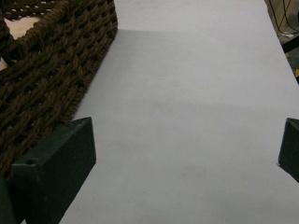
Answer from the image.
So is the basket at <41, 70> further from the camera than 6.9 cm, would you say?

yes

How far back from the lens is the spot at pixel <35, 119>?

16.6 cm

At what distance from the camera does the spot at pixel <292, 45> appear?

99.9 cm

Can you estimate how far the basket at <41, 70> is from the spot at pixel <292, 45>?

122.6 cm

